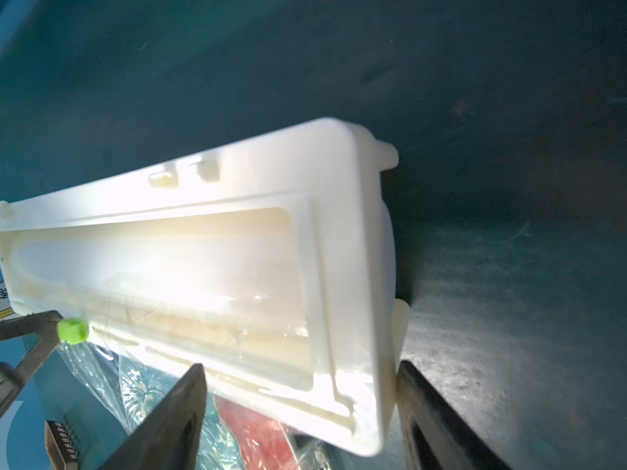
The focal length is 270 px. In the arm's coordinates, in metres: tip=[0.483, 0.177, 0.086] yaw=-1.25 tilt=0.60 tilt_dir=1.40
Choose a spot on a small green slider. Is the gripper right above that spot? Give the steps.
Small green slider: at (73, 326)
Going straight down, the gripper lands at: (296, 386)
Gap right in the image ~ -0.155 m
Gap up in the image ~ -0.018 m, ignoring height (the point only appears above the landing spot because of the viewpoint)
Image right, in the arm's axes = (cos(yaw), sin(yaw)) = (cos(-1.25), sin(-1.25)) = (0.315, -0.949)
Image up, in the arm's axes = (-sin(yaw), cos(yaw)) = (0.949, 0.315)
Move = gap right * image right + gap up * image up = -0.155 * (0.315, -0.949) + (-0.018) * (0.949, 0.315) = (-0.066, 0.141) m
New position = tip + move = (0.483, 0.177) + (-0.066, 0.141) = (0.417, 0.318) m
Length of the move = sqrt((-0.066)**2 + 0.141**2) = 0.156 m
Lined up (within 0.02 m)? 0.156 >= 0.02, so no
